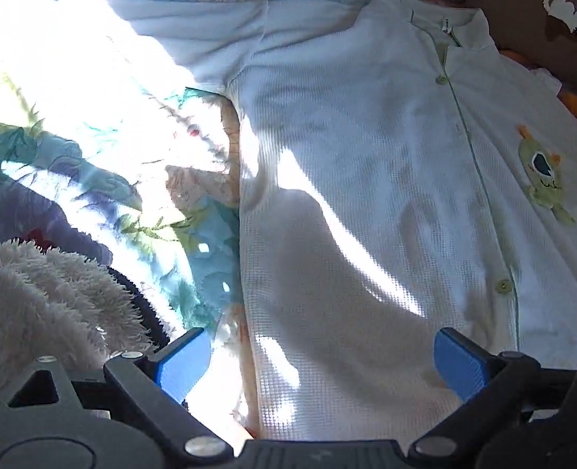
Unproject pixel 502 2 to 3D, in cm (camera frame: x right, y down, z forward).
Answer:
(37.2, -42.0, 53.5)

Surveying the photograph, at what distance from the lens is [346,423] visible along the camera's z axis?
240mm

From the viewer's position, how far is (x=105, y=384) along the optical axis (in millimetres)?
85

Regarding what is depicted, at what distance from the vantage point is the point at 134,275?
0.857 ft

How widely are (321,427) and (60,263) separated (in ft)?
0.608

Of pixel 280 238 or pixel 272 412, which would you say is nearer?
pixel 272 412

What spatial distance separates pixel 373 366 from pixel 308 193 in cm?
15.5

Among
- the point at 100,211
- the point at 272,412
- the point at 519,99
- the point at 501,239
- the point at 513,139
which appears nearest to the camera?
the point at 272,412

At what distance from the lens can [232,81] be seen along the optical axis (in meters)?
0.397

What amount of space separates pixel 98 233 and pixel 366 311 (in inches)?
8.27

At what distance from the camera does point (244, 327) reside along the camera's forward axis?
0.263 meters

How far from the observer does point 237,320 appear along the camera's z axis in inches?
10.41

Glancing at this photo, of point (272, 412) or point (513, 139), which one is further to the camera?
point (513, 139)

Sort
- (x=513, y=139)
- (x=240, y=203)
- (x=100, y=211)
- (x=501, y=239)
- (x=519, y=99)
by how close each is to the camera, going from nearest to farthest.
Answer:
(x=100, y=211) → (x=240, y=203) → (x=501, y=239) → (x=513, y=139) → (x=519, y=99)

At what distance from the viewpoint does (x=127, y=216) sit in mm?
283

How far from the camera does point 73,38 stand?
0.382 m

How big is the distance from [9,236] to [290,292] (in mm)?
227

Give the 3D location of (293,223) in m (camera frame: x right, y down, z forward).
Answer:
(0.004, -0.009, 0.318)

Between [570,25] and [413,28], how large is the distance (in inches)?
12.59

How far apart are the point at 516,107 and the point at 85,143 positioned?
1.847 ft

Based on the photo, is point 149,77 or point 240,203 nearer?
point 240,203

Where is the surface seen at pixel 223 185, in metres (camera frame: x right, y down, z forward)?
(-0.055, -0.041, 0.327)

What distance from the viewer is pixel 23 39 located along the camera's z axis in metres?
0.361
